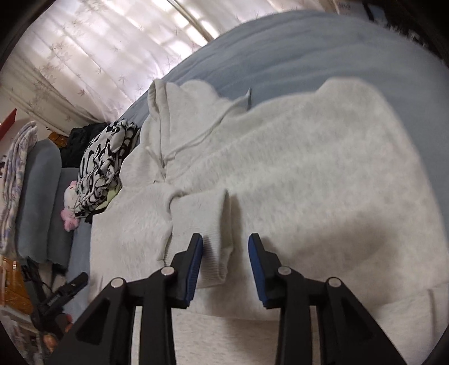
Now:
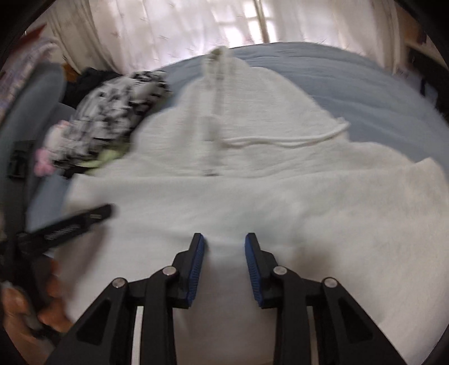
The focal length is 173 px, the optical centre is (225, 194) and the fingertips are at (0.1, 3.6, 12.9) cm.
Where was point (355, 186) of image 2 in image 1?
[237, 153]
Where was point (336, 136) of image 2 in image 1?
[223, 118]
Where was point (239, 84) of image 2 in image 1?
[171, 107]
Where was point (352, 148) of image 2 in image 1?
[234, 122]
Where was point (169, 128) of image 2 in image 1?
[135, 163]
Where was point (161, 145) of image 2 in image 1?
[132, 176]
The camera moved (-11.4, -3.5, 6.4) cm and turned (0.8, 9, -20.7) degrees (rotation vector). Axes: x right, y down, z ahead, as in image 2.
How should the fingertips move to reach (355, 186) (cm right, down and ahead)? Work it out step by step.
Match in image 1: (237, 153)
Lens distortion: too large to triangulate
Estimated depth ≈ 12.3 cm
Right of the camera ≈ 11.7 cm
Down from the camera ≈ -0.7 cm
Offset = (right, down, depth) − fingertips = (11.7, -0.7, 12.3) − (0.1, 3.6, 12.9) = (11.6, -4.3, -0.6) cm
Is that point where the fingertips would close? no
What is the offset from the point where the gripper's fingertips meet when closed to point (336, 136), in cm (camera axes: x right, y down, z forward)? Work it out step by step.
Match in image 1: (223, 118)
Lens distortion: too large to triangulate
Estimated depth ≈ 14.4 cm
Right of the camera ≈ 11.4 cm
Down from the camera ≈ -5.9 cm
Offset = (right, down, depth) − fingertips = (11.4, -5.9, 14.4) − (0.1, 3.6, 12.9) = (11.3, -9.5, 1.5) cm
Is that point where the fingertips would close? no
